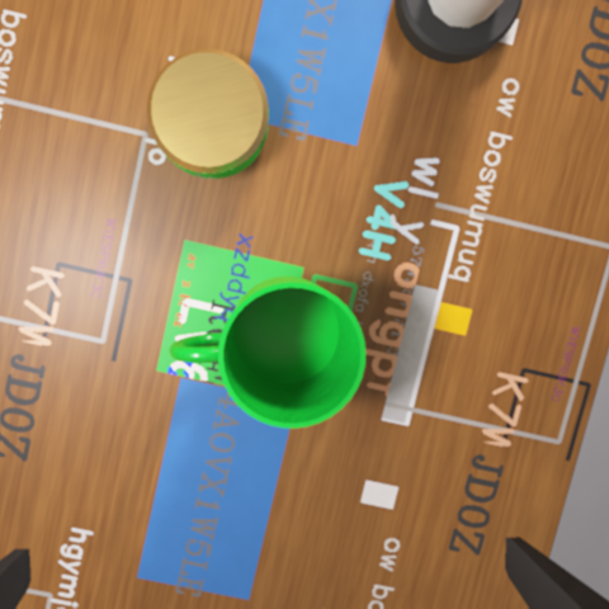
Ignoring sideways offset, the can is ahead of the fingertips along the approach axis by 26.3 cm.
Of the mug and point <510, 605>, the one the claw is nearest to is the mug.
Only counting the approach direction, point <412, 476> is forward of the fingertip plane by 29.8 cm.
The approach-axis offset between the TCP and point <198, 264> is 29.8 cm.
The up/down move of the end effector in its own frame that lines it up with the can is 16.6 cm up.
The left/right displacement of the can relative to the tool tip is 4.1 cm left.
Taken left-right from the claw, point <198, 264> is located 5.4 cm left.
